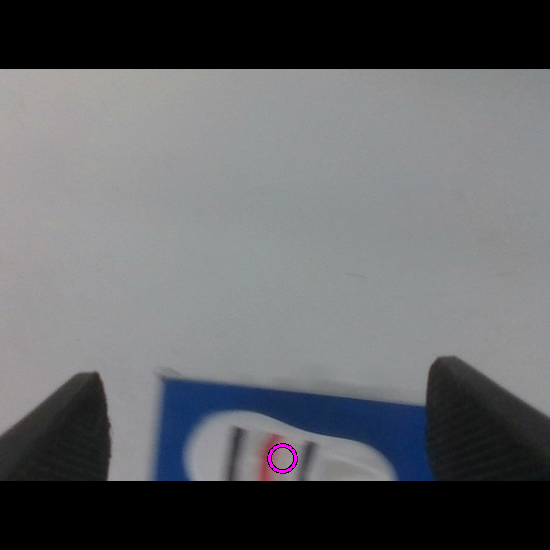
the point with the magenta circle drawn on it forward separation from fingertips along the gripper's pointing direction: 210 millimetres
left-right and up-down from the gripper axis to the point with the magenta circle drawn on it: right 14 millimetres and down 187 millimetres
